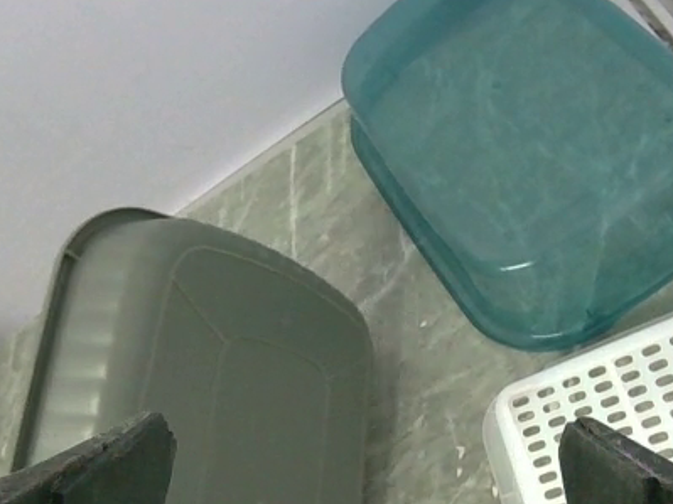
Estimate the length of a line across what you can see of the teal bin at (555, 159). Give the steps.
Physical size ~ 25.0 cm
Edge pixels: (410, 234), (664, 44)
Apparent size = sqrt((664 - 410)**2 + (234 - 44)**2) = 317 px
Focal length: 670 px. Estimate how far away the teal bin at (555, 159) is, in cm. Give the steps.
Depth = focal length * physical size / apparent size = 670 * 25.0 / 317 = 52.8 cm
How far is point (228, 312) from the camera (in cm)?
38.5
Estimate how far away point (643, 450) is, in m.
0.119
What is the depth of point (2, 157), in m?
0.633
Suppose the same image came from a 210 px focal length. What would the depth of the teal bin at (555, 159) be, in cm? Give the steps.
Depth = focal length * physical size / apparent size = 210 * 25.0 / 317 = 16.6 cm
